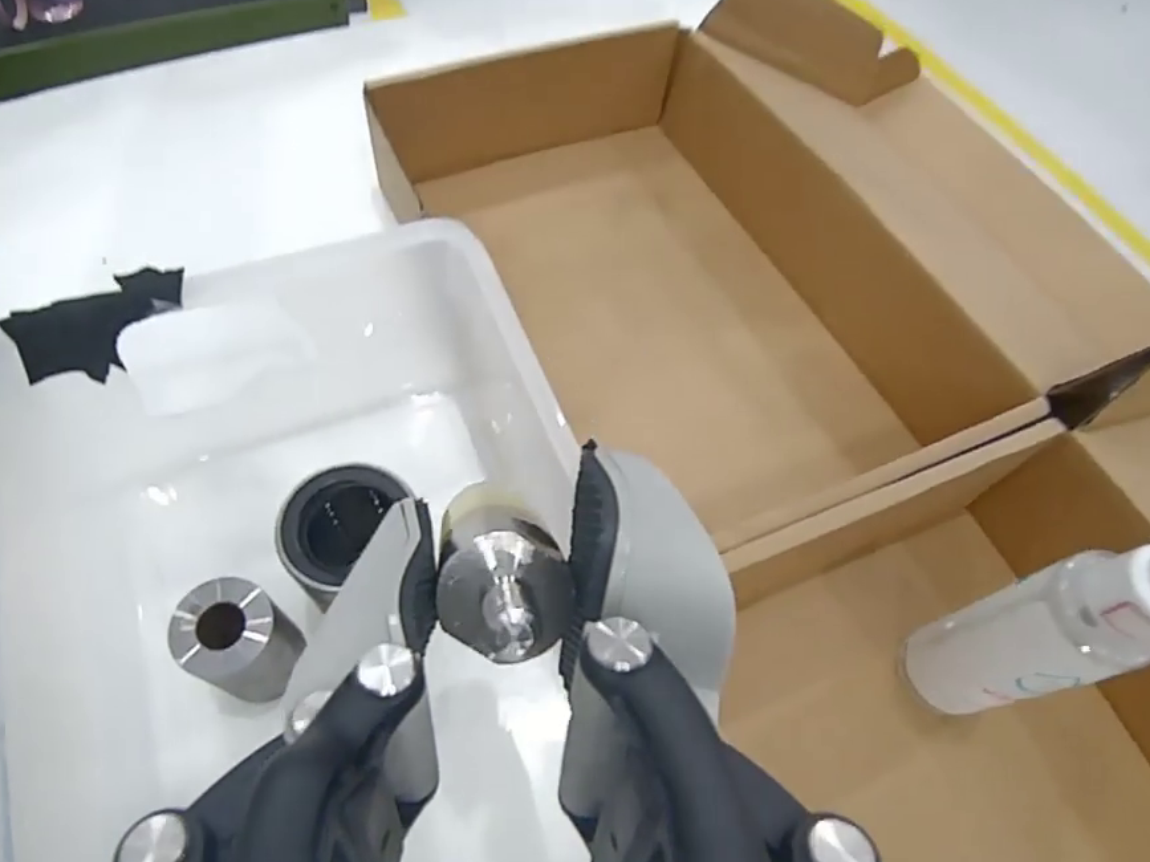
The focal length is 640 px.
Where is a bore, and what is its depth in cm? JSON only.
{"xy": [227, 635], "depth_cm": 24.1}
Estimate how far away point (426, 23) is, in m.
0.505
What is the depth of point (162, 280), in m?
0.233
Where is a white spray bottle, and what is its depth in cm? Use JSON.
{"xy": [1080, 625], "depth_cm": 19.3}
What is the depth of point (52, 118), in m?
0.439
